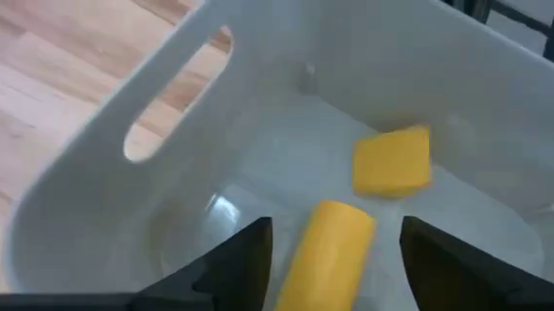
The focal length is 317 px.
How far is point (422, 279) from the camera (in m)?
0.089
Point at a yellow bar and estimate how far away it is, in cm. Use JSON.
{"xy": [322, 258], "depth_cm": 11.9}
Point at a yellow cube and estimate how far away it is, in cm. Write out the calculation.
Pixel: (391, 161)
Endpoints: (351, 162), (429, 162)
Span in pixels = 429 - 351 = 78 px
Actual span ~ 3.9 cm
Depth = focal length * actual span / span in pixels = 317 * 3.9 / 78 = 15.8 cm
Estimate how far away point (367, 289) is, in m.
0.151
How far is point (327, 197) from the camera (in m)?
0.164
